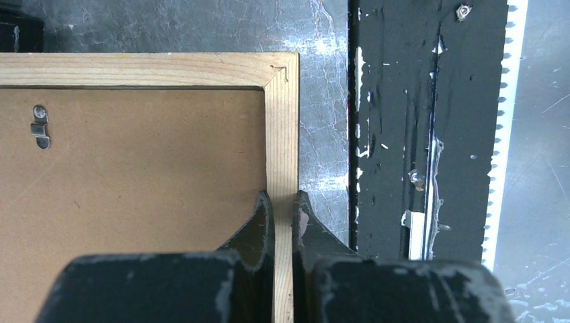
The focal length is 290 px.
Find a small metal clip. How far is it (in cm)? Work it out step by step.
Location: (40, 114)
Edge pixels: (37, 105), (41, 148)
Size in the image = √((41 − 37)² + (148 − 105)²) = 43 px
Physical size ≈ 2.2 cm
Distance from the camera = focal length × physical size ÷ size in the image = 290 × 2.2 ÷ 43 = 14.8 cm
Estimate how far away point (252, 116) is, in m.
0.140
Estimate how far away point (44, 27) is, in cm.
19.7
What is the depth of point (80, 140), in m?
0.151
